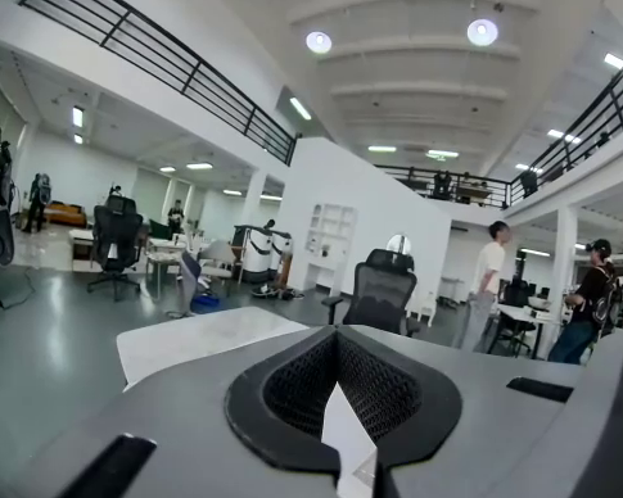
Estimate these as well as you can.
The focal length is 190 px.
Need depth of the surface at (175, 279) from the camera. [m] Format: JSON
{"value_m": 2.686}
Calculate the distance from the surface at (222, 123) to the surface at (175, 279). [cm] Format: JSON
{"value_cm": 267.8}
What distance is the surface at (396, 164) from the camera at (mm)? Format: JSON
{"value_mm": 7322}
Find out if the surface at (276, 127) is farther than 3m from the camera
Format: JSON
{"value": true}
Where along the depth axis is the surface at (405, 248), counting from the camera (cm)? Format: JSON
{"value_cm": 333.6}
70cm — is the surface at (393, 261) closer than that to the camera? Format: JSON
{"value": false}
